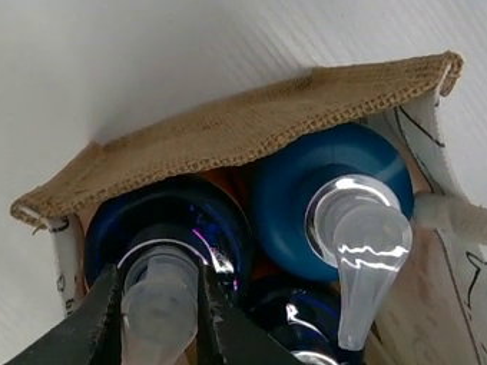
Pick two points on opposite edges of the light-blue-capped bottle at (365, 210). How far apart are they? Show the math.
Actual span ≈ 5.0 cm
Edge pixels: (288, 272), (408, 176)
Span in the image = sqrt((408 - 288)^2 + (272 - 176)^2) = 154 px
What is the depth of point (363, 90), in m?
0.18
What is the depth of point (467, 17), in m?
0.30
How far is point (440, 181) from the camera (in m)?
0.17
